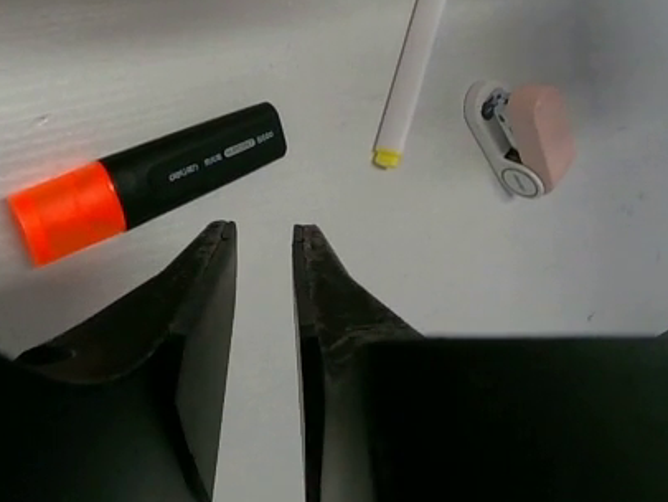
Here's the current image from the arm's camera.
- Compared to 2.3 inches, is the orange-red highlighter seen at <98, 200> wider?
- no
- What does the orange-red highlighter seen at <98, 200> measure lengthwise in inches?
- 4.1 inches
